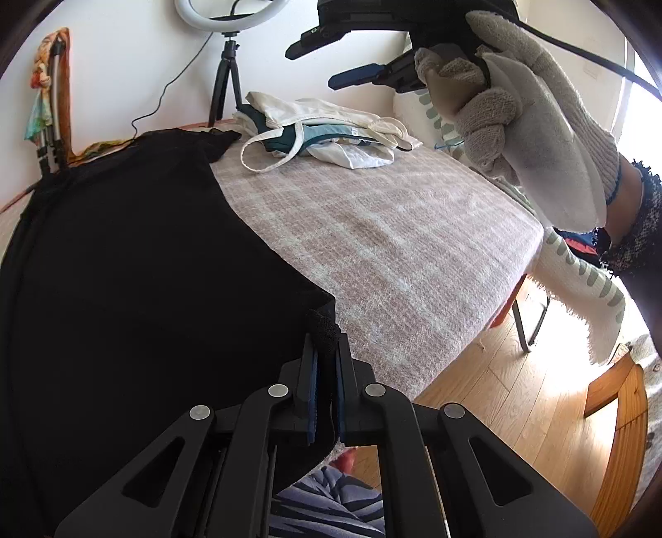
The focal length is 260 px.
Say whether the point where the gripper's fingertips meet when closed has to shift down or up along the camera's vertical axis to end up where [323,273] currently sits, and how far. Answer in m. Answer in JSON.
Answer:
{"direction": "up", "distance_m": 0.036}

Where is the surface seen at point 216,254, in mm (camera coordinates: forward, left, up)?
(170, 79, 15)

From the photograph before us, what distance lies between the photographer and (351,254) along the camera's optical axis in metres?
0.207

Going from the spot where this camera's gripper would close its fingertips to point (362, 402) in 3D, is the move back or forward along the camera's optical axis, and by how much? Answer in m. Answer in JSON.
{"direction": "back", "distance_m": 0.059}

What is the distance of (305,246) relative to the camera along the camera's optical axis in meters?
0.205

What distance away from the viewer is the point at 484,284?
218 millimetres

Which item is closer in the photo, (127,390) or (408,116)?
(127,390)

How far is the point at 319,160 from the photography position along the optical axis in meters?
0.339

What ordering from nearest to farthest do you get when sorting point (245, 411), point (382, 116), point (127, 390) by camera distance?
1. point (245, 411)
2. point (127, 390)
3. point (382, 116)

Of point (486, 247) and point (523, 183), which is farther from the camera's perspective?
point (486, 247)

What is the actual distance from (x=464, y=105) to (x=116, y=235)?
0.278 m

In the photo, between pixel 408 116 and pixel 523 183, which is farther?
pixel 408 116

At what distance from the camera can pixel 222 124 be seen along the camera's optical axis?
0.435 m

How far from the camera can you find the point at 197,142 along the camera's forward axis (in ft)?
1.001

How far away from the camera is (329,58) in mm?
520

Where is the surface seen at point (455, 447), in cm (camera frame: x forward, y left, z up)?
(4.8, -3.3, -4.5)

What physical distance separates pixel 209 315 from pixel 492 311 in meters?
0.235

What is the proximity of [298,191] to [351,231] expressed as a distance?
0.269ft

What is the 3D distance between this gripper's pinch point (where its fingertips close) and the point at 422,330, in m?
0.077

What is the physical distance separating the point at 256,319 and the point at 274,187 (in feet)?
0.572

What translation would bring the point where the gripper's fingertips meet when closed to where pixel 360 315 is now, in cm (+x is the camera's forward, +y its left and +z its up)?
(3.6, -2.3, 0.8)

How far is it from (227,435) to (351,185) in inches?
11.50

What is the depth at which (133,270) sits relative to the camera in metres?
0.144

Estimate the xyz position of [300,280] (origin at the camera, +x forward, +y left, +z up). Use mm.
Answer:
(166, 17, -4)

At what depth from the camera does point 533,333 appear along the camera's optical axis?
2.291 feet

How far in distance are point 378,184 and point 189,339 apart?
11.29 inches

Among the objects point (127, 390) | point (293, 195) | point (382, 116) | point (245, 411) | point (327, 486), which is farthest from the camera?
point (382, 116)
